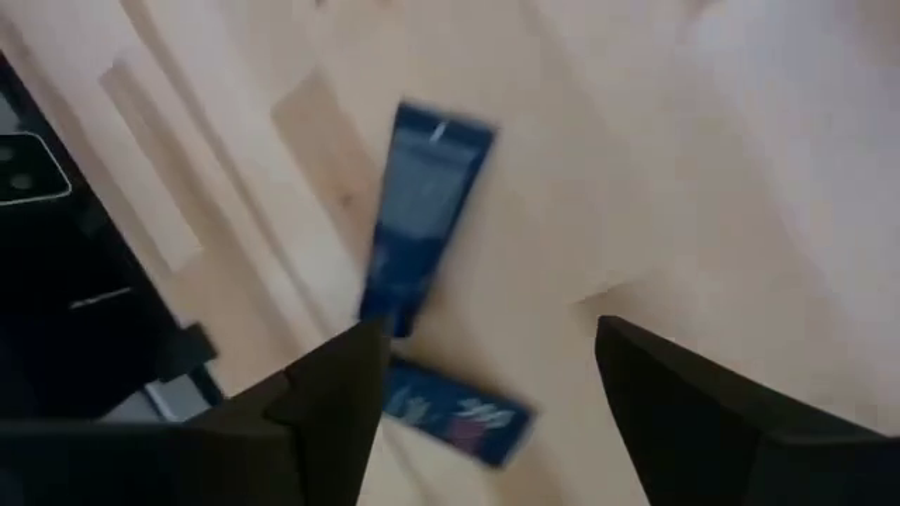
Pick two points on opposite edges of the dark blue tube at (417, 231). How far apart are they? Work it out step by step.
Actual size ≈ 10.5 cm
Edges: (392, 335), (447, 116)
Apparent size = √((447 - 392)² + (335 - 116)²) = 226 px
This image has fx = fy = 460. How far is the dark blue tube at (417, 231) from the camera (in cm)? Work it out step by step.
Depth = focal length × actual size / apparent size = 460 × 10.5 / 226 = 21.4 cm
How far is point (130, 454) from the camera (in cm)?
3.4
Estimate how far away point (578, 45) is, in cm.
17.8
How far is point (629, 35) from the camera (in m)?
0.172
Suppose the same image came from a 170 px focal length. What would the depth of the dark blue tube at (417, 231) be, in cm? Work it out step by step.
Depth = focal length × actual size / apparent size = 170 × 10.5 / 226 = 7.9 cm
